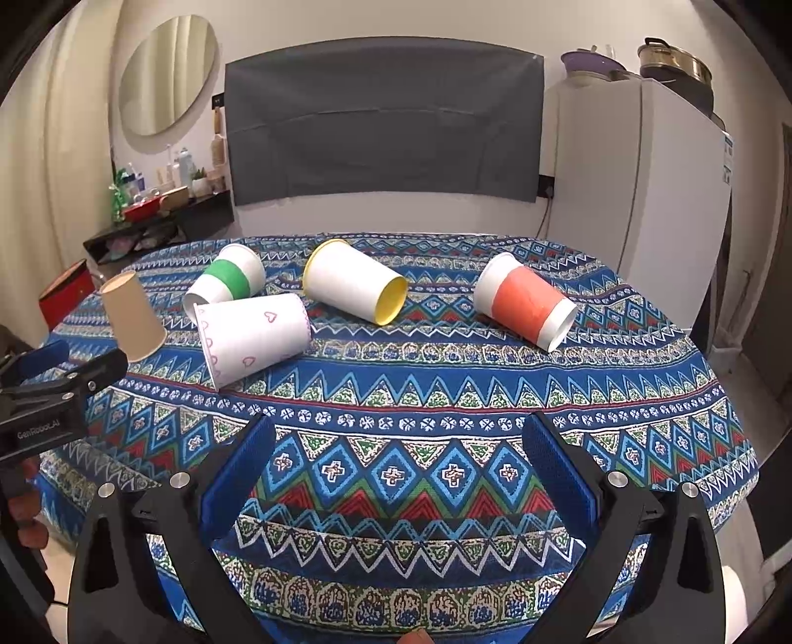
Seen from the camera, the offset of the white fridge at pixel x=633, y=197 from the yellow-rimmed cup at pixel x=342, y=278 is 65.5 cm right, 28.3 cm up and 24.7 cm forward.
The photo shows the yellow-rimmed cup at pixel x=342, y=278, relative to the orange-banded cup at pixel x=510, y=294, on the left.
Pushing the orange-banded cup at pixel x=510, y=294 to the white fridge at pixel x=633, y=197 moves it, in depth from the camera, farther
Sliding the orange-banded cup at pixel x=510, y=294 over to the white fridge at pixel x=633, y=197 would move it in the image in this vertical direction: up.
